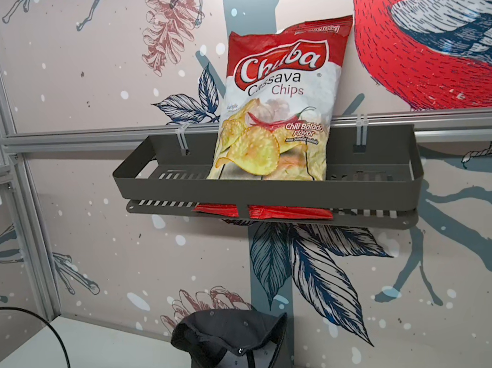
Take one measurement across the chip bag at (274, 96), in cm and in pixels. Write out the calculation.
Real size: about 15.9 cm
Edges: (226, 88), (333, 106)
Size in pixels = sqrt((333 - 226)^2 + (106 - 88)^2) = 109 px
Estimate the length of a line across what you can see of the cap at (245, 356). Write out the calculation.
Real size: about 17.3 cm
Edges: (189, 354), (290, 358)
Size in pixels = sqrt((290 - 189)^2 + (358 - 354)^2) = 101 px
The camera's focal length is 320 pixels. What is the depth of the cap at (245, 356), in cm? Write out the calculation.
Depth = focal length * real size / size in pixels = 320 * 17.3 / 101 = 54.8 cm
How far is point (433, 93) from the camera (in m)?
0.45
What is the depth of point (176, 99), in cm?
58.6
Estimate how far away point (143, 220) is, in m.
0.69
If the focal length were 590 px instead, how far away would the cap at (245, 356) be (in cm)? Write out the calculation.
Depth = focal length * real size / size in pixels = 590 * 17.3 / 101 = 101.1 cm
